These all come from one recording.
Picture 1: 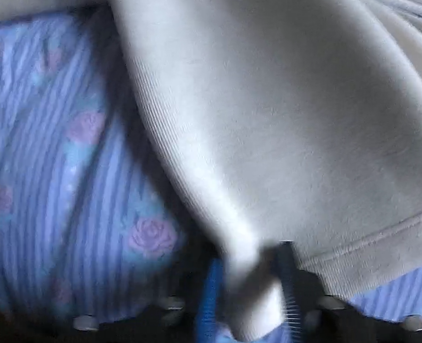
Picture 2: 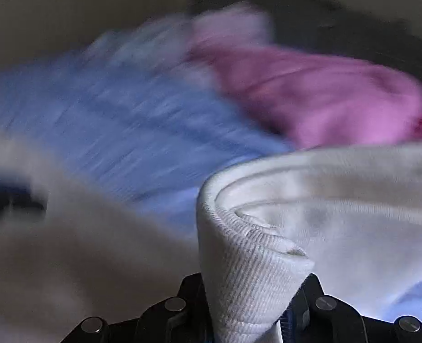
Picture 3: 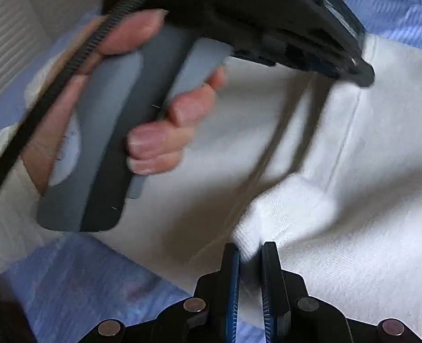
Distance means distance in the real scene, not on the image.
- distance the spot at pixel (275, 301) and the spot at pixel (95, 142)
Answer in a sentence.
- That's roughly 87 millimetres.
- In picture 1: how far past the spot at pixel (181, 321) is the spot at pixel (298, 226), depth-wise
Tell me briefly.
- Estimated 33 millimetres.
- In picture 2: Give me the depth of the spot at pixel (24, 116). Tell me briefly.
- Roughly 514 millimetres from the viewpoint.
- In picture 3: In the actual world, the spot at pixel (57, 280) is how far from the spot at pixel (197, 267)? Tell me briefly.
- Around 152 millimetres, point to point.
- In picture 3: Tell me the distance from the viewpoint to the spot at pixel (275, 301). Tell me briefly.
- 79 millimetres from the camera.
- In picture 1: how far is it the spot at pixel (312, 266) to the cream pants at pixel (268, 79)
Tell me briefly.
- ~80 millimetres
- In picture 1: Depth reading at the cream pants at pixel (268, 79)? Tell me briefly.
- About 113 millimetres.
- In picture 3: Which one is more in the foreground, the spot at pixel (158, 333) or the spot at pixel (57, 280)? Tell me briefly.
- Looks like the spot at pixel (158, 333).
